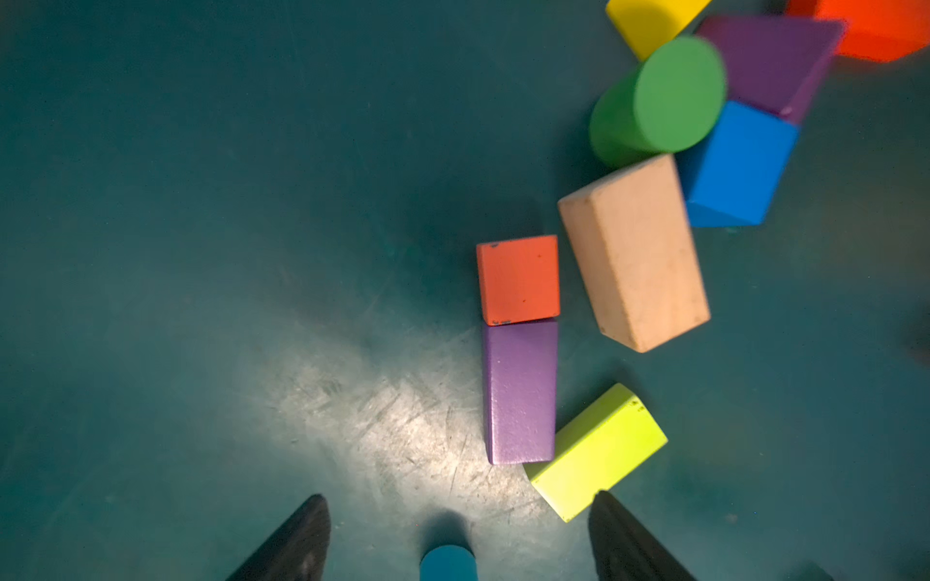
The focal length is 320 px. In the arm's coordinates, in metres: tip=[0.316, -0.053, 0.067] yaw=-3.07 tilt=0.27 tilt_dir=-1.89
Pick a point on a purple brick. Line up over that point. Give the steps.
Purple brick: at (520, 393)
Going straight down, the gripper lands at: (445, 401)
Offset right in the picture: about 0.032 m
Offset up in the picture: about 0.010 m
Picture right, in the arm's axes = (cos(yaw), sin(yaw)) = (cos(-3.07), sin(-3.07)) = (-0.997, -0.072)
Picture up, in the arm's axes = (-sin(yaw), cos(yaw)) = (0.072, -0.997)
Move = offset right * picture right + offset up * picture up = 0.032 * (-0.997, -0.072) + 0.010 * (0.072, -0.997) = (-0.031, -0.012) m
Target = tip + move = (0.316, -0.053) + (-0.031, -0.012) = (0.285, -0.065) m
Length of the move = sqrt((-0.031)^2 + (-0.012)^2) = 0.033 m
Lined up to begin with (within 0.02 m)? 0.033 >= 0.02, so no
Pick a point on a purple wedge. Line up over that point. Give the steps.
Purple wedge: at (771, 66)
Going straight down, the gripper lands at: (445, 401)
Offset right in the picture: about 0.111 m
Offset up in the picture: about 0.121 m
Picture right, in the arm's axes = (cos(yaw), sin(yaw)) = (cos(-3.07), sin(-3.07)) = (-0.997, -0.072)
Picture up, in the arm's axes = (-sin(yaw), cos(yaw)) = (0.072, -0.997)
Move = offset right * picture right + offset up * picture up = 0.111 * (-0.997, -0.072) + 0.121 * (0.072, -0.997) = (-0.102, -0.129) m
Target = tip + move = (0.316, -0.053) + (-0.102, -0.129) = (0.214, -0.182) m
Length of the move = sqrt((-0.102)^2 + (-0.129)^2) = 0.164 m
Lined up to begin with (within 0.02 m)? 0.164 >= 0.02, so no
